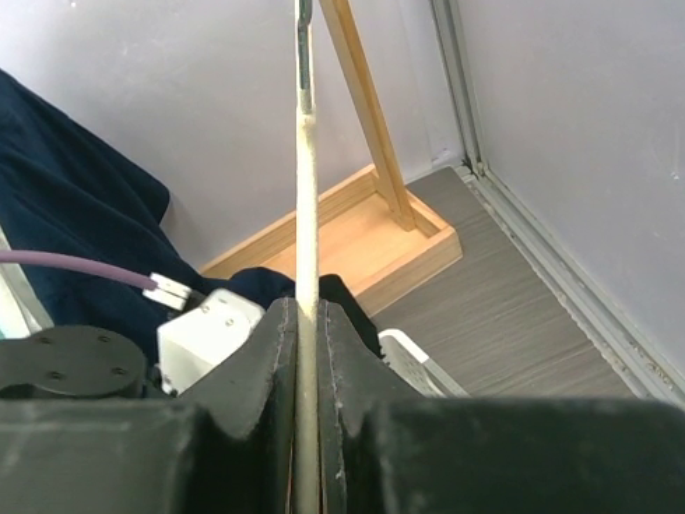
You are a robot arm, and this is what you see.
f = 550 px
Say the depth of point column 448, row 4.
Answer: about 77.0 centimeters
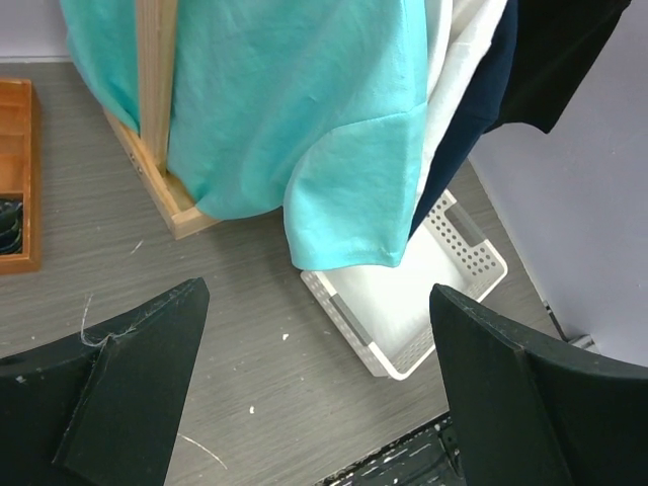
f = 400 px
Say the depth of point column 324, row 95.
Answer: about 29.3 centimeters
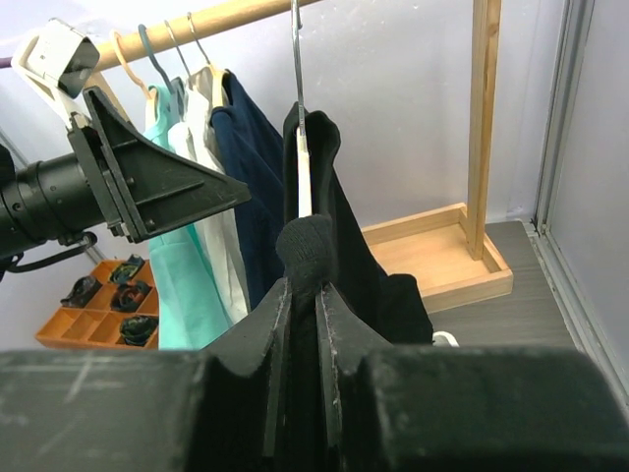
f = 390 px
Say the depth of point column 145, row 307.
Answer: about 89.7 centimeters
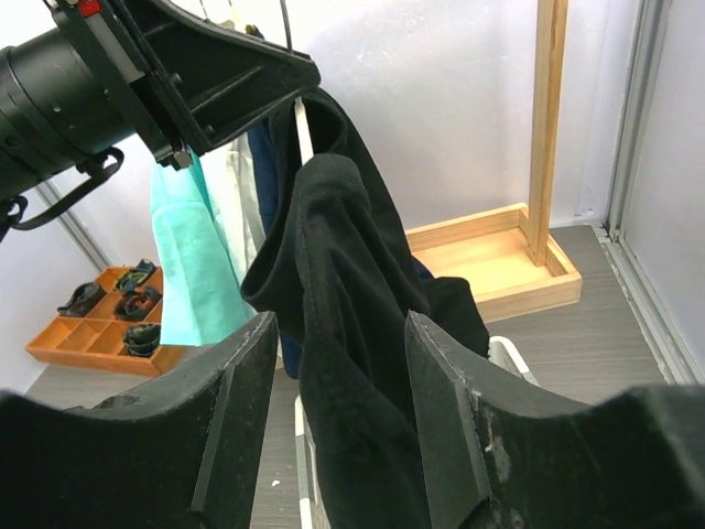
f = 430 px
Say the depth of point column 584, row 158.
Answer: about 79.0 centimeters
